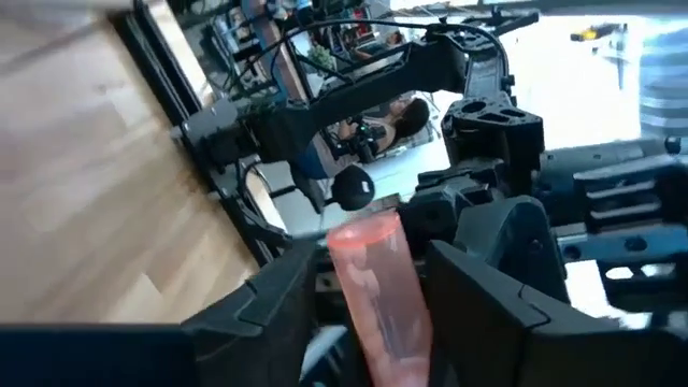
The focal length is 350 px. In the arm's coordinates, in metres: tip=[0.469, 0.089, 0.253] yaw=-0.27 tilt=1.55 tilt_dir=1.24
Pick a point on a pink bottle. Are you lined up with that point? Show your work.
Pink bottle: pixel (370, 296)
Going straight down, the gripper lands: left of the image
Offset right in the image ≈ 0.003 m
Offset up in the image ≈ -0.013 m
Image right, in the arm's axes = (cos(yaw), sin(yaw)) = (cos(-0.27), sin(-0.27)) = (0.964, -0.267)
Image up, in the arm's axes = (-sin(yaw), cos(yaw)) = (0.267, 0.964)
Move = offset right × image right + offset up × image up = 0.003 × (0.964, -0.267) + (-0.013) × (0.267, 0.964) = (-0.001, -0.013) m
Goal = tip + move = (0.469, 0.089) + (-0.001, -0.013) = (0.468, 0.076) m
Length of the move = √((-0.001)² + (-0.013)²) = 0.013 m
Lined up (within 0.02 m)? 0.013 < 0.02, so yes
